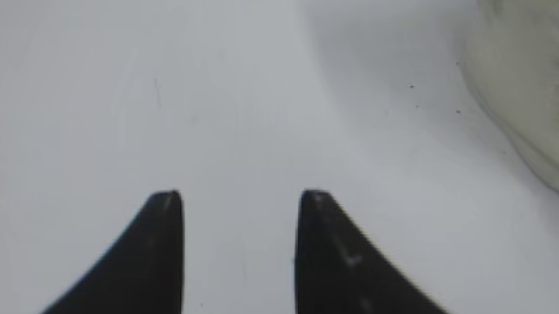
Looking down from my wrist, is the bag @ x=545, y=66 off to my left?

no

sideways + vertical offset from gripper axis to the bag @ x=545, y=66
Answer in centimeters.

right: 17.3, down: 4.7

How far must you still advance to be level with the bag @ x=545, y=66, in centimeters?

22.4

